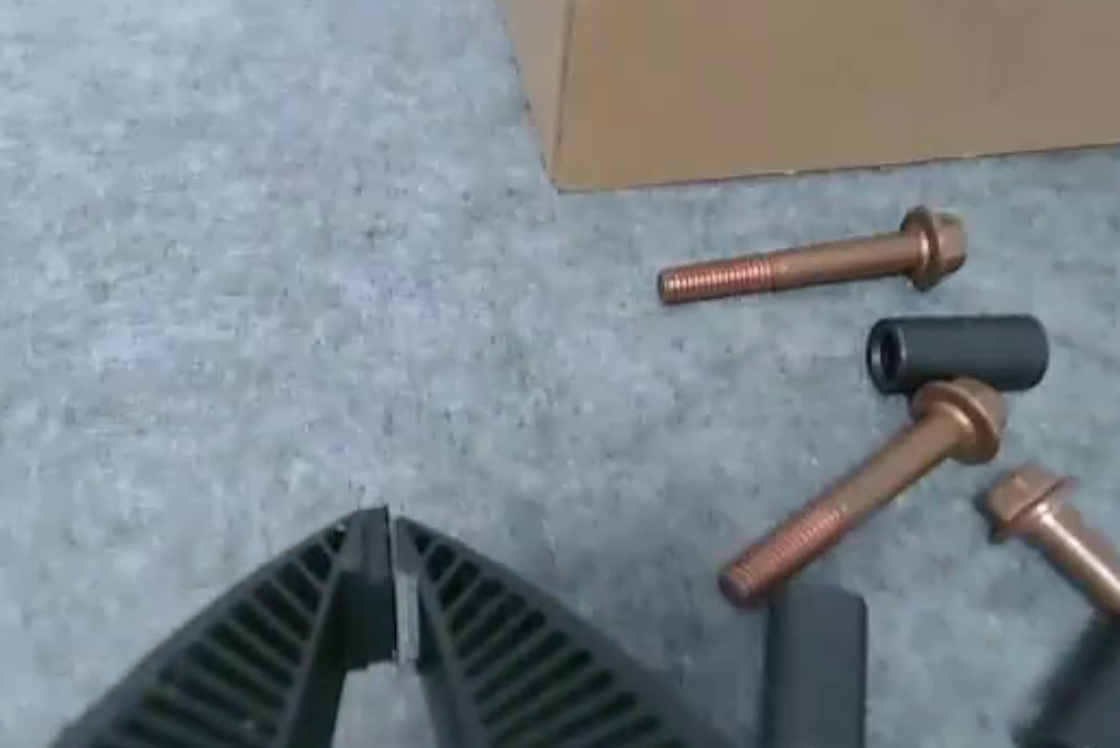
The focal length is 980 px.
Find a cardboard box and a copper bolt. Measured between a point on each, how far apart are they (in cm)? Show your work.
Cardboard box: at (726, 11), depth ≈ 23.2 cm
Copper bolt: at (959, 415), depth ≈ 21.4 cm
Difference in the image plane ≈ 10.5 cm
Depth difference = 23.2 - 21.4 = 1.8 cm
Total distance = √(difference in the image plane² + depth difference²) = √(10.5² + 1.8²) = 10.7 cm
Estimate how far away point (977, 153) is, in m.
0.275
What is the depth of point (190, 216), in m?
0.269
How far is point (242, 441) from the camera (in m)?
0.225
